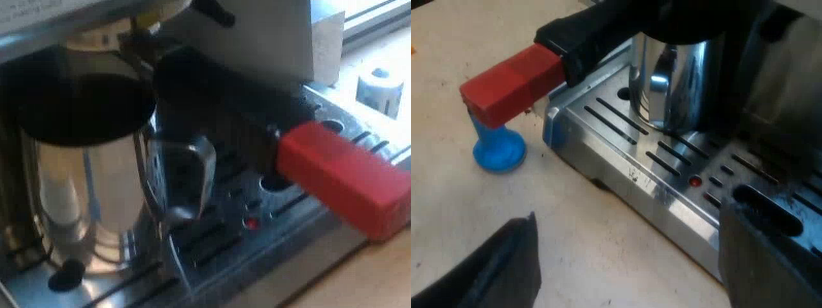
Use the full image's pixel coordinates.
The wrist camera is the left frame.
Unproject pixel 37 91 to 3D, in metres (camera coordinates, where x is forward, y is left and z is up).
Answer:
(0.339, 0.091, 0.034)

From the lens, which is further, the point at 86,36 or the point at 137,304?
the point at 137,304

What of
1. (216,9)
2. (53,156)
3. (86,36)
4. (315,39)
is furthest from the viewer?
(315,39)

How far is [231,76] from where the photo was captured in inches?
9.71

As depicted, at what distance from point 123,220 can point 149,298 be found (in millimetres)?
44

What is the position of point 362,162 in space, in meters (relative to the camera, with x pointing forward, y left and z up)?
(0.209, -0.052, -0.003)

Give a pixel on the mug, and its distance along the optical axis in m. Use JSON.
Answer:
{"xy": [89, 182], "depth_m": 0.316}

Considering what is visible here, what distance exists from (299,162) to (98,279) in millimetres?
173

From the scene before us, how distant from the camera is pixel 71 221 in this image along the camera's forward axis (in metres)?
0.332

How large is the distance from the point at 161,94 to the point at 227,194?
15.1 centimetres

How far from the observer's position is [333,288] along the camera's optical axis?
0.413 m

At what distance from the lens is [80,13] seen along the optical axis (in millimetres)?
215

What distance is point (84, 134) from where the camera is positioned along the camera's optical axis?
31.8 cm

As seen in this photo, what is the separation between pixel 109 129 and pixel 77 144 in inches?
0.90

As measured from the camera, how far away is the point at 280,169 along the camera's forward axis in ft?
0.737

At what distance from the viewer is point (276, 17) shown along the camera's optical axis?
1.500ft

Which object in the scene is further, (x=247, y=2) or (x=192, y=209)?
(x=247, y=2)

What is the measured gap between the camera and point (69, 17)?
0.212m
